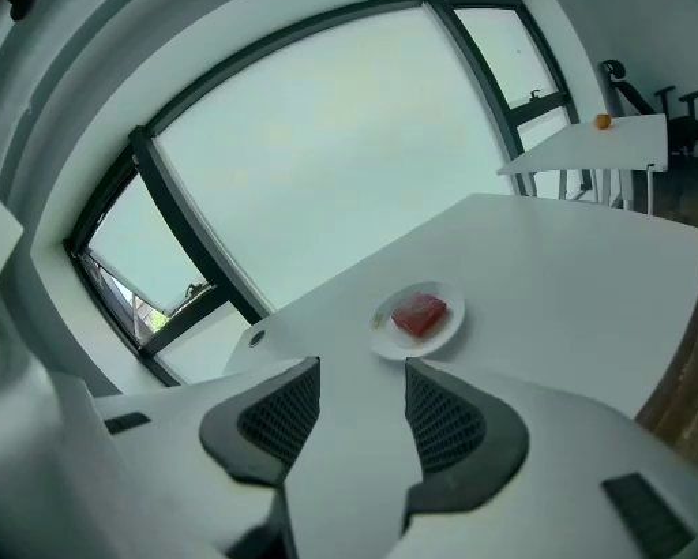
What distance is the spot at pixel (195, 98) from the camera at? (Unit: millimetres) Approx. 596 millimetres.
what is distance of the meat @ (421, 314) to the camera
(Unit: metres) Approx. 0.26 metres.
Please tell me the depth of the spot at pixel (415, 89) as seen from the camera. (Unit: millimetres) Approx. 696 millimetres.
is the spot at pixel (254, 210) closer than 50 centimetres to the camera No.
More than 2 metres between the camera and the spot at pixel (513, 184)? No.
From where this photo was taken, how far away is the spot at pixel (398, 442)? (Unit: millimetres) Approx. 169 millimetres.
